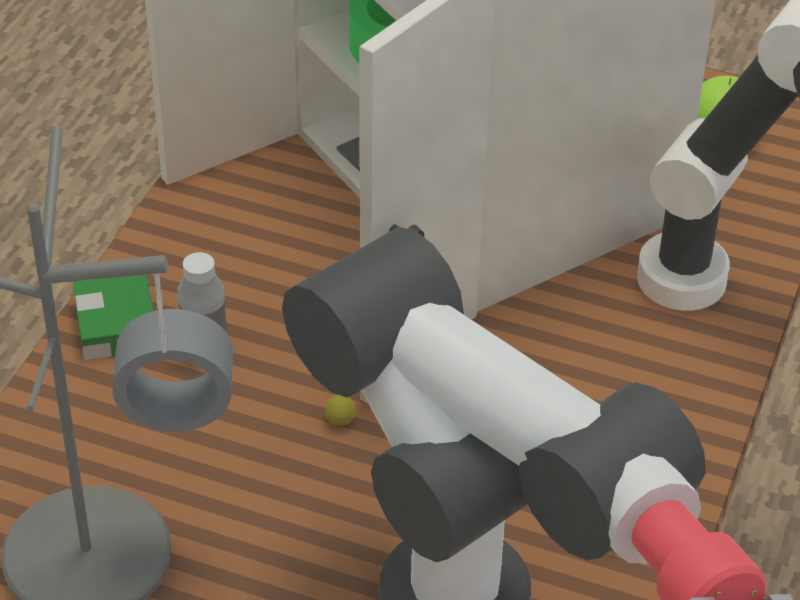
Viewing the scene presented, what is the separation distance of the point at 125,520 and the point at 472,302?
0.424 m

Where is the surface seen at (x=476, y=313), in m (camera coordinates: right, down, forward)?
(0.078, 0.014, 1.989)

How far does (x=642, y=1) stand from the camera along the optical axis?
6.065ft

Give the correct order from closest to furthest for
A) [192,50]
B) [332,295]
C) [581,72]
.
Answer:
[332,295] → [581,72] → [192,50]

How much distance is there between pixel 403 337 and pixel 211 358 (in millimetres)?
163

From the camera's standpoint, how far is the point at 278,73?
2.125 m

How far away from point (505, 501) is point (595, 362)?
40.0 cm

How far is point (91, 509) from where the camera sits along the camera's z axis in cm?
178.8

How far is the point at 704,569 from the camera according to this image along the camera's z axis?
1420mm

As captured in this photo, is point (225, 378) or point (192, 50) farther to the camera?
point (192, 50)

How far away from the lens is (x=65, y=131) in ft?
11.413

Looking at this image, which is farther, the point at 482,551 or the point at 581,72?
the point at 581,72

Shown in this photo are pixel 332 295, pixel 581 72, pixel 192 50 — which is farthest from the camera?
pixel 192 50

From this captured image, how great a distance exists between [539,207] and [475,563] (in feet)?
1.488

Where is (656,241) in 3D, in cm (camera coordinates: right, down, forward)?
(26.6, -6.1, 202.9)

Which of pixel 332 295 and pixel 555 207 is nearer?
pixel 332 295

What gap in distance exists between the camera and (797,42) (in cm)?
172.7

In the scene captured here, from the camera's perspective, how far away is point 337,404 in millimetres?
1865

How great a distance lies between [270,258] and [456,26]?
17.75 inches

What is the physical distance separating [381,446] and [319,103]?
0.482m

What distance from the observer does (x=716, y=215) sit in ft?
6.400

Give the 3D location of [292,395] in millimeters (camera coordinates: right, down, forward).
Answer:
(-105, 93, 1913)

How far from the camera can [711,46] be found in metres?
3.686
